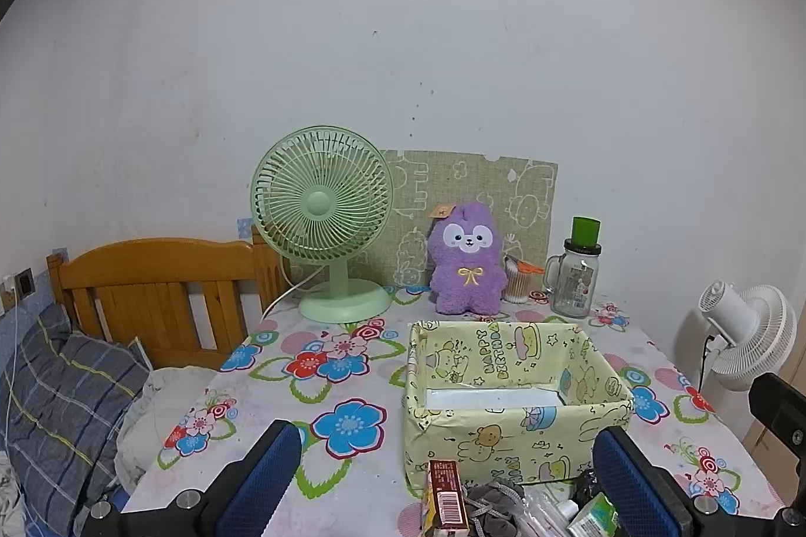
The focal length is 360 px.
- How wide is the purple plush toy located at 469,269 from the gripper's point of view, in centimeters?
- 12.6 cm
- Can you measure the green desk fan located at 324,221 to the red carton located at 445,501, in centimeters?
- 40.4 cm
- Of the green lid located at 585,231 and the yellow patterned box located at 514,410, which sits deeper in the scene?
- The green lid
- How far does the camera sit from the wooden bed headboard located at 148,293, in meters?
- 0.696 m
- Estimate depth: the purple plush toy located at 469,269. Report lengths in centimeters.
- 62.6 cm
